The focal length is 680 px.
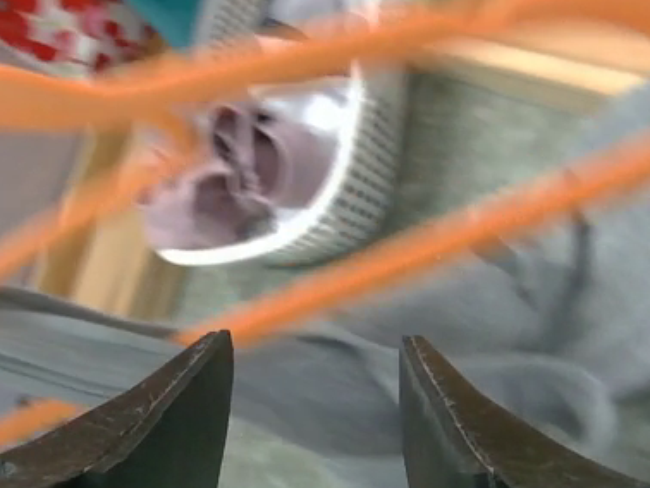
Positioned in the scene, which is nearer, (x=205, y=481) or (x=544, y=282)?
(x=205, y=481)

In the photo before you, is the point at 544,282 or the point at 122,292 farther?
the point at 122,292

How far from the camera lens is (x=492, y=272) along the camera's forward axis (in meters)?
0.38

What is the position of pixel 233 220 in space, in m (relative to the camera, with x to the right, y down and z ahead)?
(-0.078, -0.019, 0.573)

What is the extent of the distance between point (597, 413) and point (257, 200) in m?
0.30

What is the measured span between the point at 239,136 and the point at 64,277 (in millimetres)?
432

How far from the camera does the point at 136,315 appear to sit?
0.68m

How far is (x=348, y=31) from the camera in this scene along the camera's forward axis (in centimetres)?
15.6

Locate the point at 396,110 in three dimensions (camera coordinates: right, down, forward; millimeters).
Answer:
(58, -108, 549)

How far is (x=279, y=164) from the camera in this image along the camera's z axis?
50.9 centimetres

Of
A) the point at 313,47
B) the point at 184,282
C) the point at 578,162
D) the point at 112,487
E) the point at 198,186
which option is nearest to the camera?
the point at 112,487

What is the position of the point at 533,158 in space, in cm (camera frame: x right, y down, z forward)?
(14.7, -6.0, 47.5)

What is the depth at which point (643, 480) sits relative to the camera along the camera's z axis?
35.9 cm

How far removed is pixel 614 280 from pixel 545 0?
0.839ft

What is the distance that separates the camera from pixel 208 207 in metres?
0.56

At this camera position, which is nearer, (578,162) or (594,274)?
(594,274)

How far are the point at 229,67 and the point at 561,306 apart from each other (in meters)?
0.28

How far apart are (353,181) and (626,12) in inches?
13.70

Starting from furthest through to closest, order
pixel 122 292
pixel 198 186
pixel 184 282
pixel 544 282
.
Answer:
1. pixel 122 292
2. pixel 184 282
3. pixel 198 186
4. pixel 544 282

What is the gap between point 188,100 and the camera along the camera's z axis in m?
0.17

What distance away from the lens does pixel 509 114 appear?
19.78 inches

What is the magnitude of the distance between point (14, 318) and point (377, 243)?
13.66 inches

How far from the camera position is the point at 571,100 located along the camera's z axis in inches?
17.34
